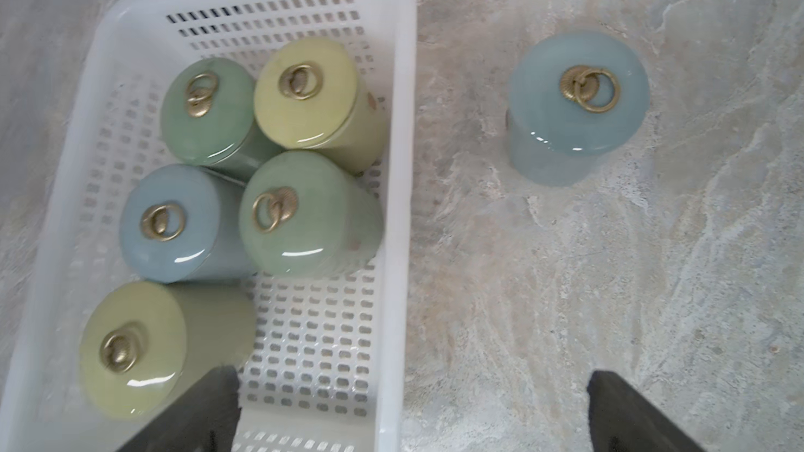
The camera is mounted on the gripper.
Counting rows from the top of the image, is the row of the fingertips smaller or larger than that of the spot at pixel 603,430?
smaller
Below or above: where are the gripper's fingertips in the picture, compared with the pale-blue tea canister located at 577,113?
below
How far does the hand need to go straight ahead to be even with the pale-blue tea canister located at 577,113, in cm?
14.9 centimeters
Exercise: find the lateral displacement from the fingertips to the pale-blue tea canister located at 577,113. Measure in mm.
98 millimeters right
